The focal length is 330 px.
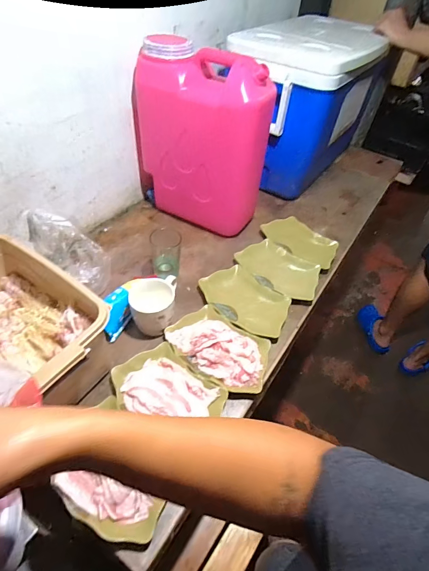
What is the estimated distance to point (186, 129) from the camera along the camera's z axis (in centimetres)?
74.4

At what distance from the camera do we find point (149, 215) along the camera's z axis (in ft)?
3.282

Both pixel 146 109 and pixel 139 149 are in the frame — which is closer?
pixel 146 109

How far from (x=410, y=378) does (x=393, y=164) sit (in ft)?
3.280

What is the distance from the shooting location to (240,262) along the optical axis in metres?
0.852

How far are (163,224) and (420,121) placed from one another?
1300mm

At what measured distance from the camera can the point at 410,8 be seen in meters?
1.072

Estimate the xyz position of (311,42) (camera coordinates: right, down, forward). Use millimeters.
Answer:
(261, -655, 884)

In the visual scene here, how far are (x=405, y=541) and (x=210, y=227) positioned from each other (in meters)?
0.839

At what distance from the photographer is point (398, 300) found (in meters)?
1.435

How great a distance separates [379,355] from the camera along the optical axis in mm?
1603

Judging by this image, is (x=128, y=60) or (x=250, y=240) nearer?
(x=128, y=60)

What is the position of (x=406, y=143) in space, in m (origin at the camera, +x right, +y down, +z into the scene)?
(0.883, -0.656, 1.513)

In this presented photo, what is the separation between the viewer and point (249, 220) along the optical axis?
0.968 metres

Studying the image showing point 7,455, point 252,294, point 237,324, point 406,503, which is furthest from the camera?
point 252,294

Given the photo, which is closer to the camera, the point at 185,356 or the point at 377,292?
the point at 185,356

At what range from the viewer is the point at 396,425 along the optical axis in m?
1.459

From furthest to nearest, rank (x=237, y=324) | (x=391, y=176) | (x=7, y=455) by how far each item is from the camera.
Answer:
1. (x=391, y=176)
2. (x=237, y=324)
3. (x=7, y=455)

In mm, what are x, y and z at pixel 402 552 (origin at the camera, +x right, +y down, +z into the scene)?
(94, 135, 165)

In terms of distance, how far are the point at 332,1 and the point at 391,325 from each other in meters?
1.375

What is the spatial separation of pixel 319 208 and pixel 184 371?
29.17 inches

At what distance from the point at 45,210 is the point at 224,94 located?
48.2 centimetres

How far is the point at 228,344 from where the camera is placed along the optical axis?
670 mm
